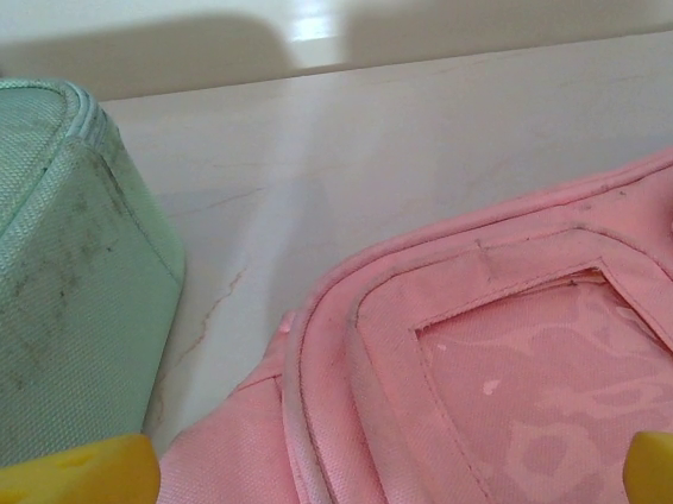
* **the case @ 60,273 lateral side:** left
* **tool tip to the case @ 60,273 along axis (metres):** 0.075
